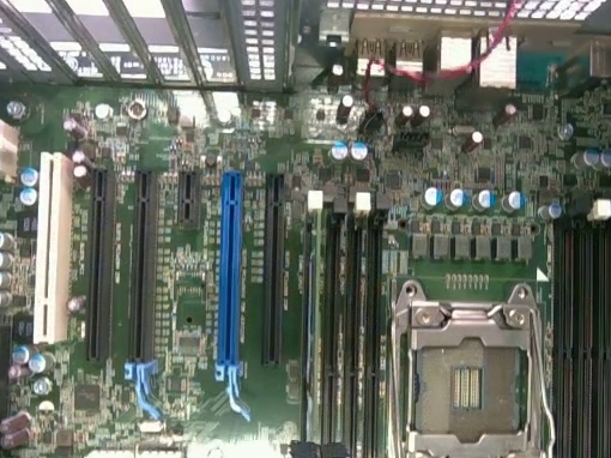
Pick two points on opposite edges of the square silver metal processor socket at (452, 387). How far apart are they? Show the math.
Real span ≈ 7.7 cm
Opposite edges: (388, 386), (546, 389)
Span in the image = √((546 - 388)² + (389 - 386)²) = 158 px
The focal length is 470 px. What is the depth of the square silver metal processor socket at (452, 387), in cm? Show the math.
Depth = focal length × real span / span in the image = 470 × 7.7 / 158 = 22.9 cm
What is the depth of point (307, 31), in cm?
20.9
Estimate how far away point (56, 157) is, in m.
0.212
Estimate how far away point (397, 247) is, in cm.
23.1
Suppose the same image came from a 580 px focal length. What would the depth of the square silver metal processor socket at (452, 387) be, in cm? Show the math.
Depth = focal length × real span / span in the image = 580 × 7.7 / 158 = 28.3 cm
